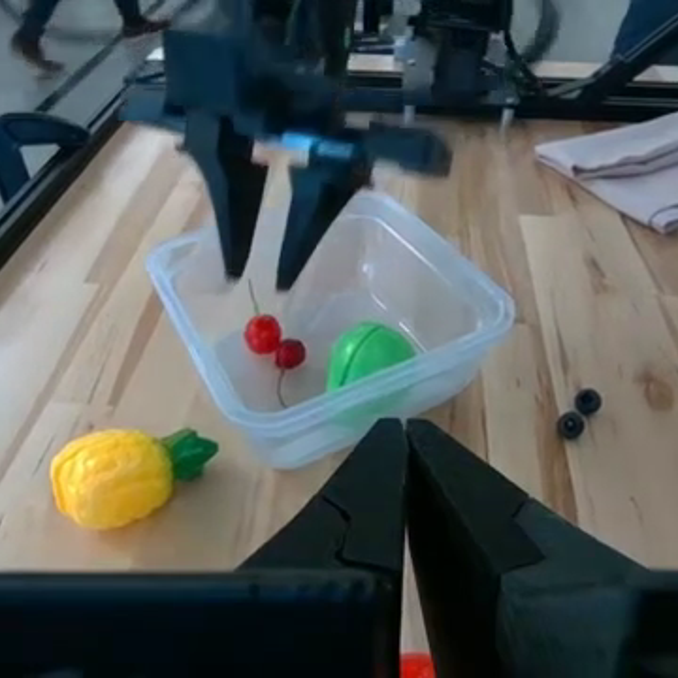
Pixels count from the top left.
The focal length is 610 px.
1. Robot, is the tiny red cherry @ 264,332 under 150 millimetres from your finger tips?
nope
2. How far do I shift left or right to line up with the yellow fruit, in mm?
left by 127 millimetres
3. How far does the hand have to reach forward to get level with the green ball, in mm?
222 millimetres
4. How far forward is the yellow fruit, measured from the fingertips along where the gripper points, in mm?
154 millimetres
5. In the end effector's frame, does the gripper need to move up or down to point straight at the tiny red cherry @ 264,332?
down
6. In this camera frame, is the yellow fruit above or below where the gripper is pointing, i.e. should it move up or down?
down
